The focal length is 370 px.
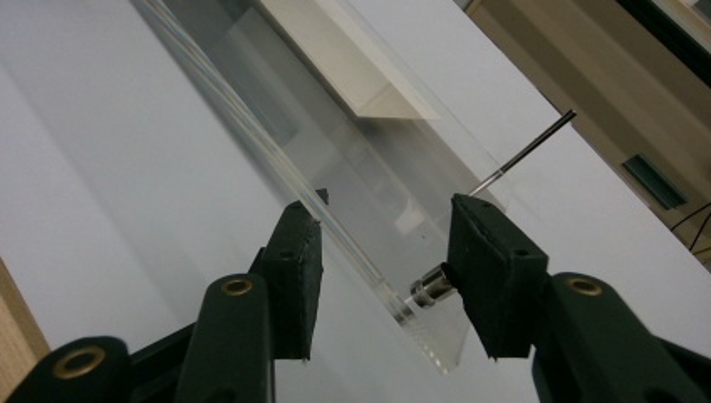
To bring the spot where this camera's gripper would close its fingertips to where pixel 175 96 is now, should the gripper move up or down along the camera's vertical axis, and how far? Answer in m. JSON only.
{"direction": "up", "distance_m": 0.062}

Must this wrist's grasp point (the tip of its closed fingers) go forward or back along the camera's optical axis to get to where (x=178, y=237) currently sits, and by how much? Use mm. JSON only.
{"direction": "forward", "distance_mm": 40}

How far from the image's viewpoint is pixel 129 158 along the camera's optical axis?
15.6 centimetres

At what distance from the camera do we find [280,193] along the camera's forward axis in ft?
0.601

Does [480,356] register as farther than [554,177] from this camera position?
No

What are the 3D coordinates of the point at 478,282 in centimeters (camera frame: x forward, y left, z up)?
(8.4, -2.9, -1.9)

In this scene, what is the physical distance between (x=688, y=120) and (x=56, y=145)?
1.537m

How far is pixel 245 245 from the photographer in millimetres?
165

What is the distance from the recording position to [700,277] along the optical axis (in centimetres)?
38.2

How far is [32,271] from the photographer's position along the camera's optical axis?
4.89 inches

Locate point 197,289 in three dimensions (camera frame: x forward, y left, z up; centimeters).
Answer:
(14.8, 6.4, -3.5)

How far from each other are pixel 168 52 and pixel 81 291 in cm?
13.1

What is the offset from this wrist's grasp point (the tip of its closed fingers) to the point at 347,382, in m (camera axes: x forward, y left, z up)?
(0.047, 0.012, -0.071)

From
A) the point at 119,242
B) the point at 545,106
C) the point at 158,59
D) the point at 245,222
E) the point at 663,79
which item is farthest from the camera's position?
the point at 663,79

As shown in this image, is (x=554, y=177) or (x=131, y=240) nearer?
(x=131, y=240)

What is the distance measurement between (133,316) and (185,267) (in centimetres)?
2.5

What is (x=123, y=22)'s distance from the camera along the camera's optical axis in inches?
7.53

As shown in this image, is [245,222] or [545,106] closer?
[245,222]

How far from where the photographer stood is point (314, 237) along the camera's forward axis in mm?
89

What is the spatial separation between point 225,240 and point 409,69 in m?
0.225

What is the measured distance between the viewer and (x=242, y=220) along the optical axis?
0.552 feet

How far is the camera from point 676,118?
1.142 m

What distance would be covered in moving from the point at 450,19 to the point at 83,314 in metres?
0.444

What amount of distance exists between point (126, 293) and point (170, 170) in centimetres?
5.5

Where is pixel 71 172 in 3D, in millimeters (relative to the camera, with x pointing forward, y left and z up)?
(143, 112, 12)

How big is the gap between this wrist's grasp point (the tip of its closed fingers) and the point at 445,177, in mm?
153

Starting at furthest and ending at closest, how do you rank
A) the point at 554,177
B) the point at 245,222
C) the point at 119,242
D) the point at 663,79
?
1. the point at 663,79
2. the point at 554,177
3. the point at 245,222
4. the point at 119,242
